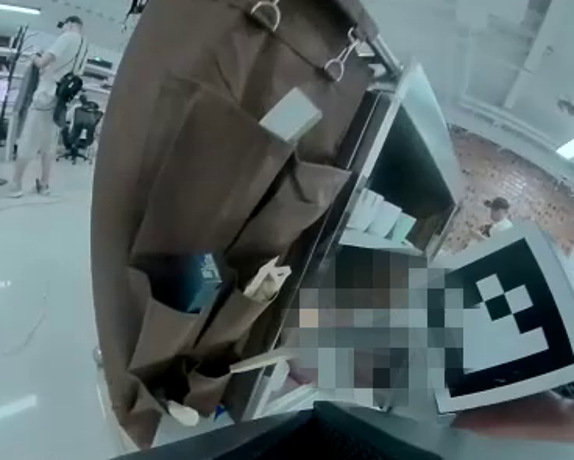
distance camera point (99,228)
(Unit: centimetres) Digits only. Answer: 21
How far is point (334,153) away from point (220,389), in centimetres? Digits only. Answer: 51
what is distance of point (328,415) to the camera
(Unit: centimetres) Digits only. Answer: 8
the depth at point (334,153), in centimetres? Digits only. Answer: 34
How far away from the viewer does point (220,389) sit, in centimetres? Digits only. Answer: 43
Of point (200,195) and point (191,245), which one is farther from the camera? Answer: point (191,245)
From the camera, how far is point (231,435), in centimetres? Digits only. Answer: 6
